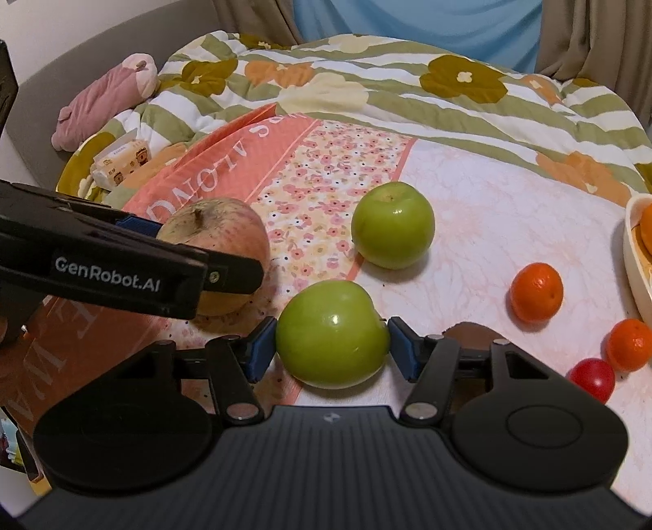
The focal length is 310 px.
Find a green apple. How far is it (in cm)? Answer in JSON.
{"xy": [331, 334], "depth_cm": 11.4}
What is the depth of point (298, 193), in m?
0.256
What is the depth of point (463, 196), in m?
0.235
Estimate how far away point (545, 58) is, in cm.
79.9
